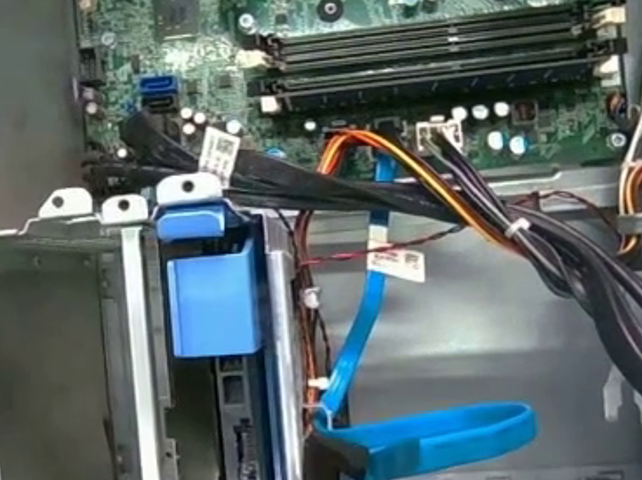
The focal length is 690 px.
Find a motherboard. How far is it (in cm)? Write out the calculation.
Position in the image: (277, 0)
Edges: (77, 11), (621, 11)
Size in the image = 621 - 77 = 544 px
True size ~ 24.3 cm
Distance from the camera = focal length * true size / size in the image = 690 * 24.3 / 544 = 30.8 cm
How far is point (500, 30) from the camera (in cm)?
30.2
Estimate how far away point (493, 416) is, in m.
0.175
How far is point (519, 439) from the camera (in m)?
0.175
